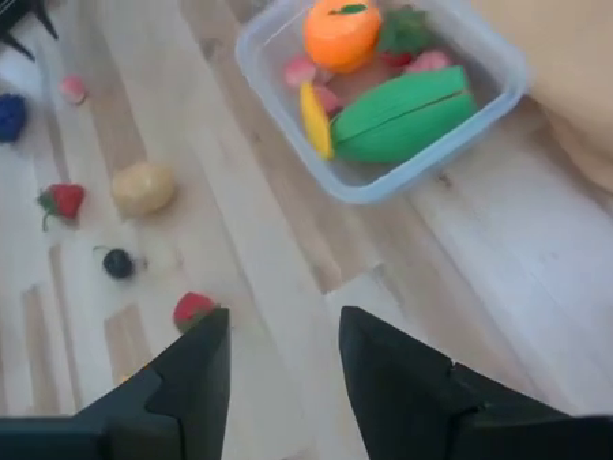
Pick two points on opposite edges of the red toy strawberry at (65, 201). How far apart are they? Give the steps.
Actual span: about 3.8 cm
Endpoints: (43, 209), (83, 195)
Span in the image = sqrt((83 - 43)^2 + (209 - 195)^2) = 42 px
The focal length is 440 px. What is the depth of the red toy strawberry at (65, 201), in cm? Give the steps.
Depth = focal length * actual span / span in the image = 440 * 3.8 / 42 = 39.8 cm
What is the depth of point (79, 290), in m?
0.394
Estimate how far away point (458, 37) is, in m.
0.257
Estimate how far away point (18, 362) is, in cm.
40.1
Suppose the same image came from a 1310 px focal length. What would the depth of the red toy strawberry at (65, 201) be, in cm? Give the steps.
Depth = focal length * actual span / span in the image = 1310 * 3.8 / 42 = 118.5 cm
